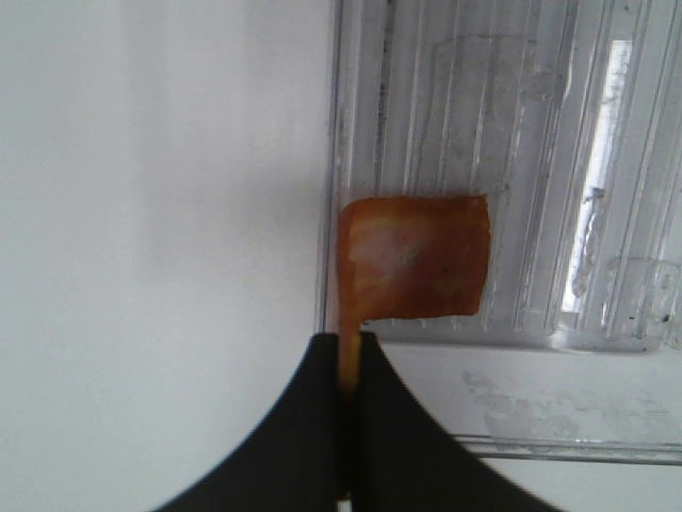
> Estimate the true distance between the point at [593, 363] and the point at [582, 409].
0.036 meters
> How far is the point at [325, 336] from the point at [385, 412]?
0.033 meters
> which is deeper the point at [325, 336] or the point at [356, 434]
The point at [325, 336]
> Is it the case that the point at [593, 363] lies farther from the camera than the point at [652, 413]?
Yes
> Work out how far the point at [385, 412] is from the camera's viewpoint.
0.084 meters
